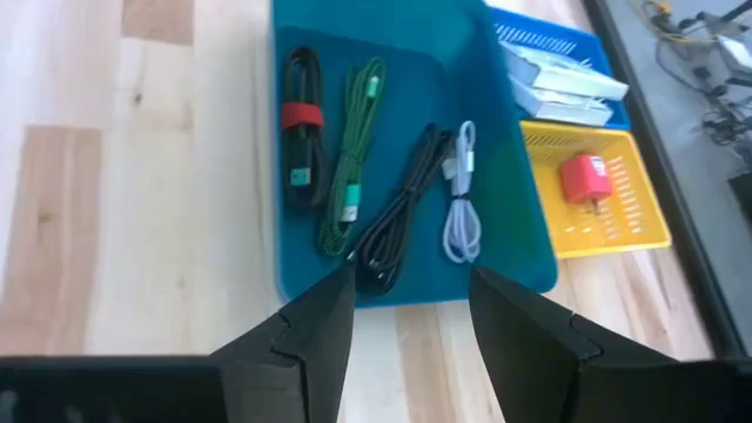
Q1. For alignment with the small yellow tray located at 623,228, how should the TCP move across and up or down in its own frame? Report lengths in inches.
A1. 9.1 inches to the right and 3.5 inches down

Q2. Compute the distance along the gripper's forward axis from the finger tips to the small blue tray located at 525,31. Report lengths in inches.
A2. 12.8 inches

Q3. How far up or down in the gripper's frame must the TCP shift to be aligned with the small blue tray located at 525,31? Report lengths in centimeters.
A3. 9.3 centimeters up

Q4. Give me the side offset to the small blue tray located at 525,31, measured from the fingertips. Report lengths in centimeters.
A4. 13.6 centimeters to the right

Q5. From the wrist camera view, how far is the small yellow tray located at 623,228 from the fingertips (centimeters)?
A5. 35.2 centimeters

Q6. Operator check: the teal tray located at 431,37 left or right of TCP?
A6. Right

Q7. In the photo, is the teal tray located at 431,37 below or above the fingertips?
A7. Above

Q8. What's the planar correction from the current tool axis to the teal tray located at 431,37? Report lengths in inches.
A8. 1.6 inches to the right and 3.4 inches up

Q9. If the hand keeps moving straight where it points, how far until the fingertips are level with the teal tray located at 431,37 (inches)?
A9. 12.1 inches

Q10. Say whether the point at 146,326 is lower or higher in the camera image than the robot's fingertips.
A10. Lower

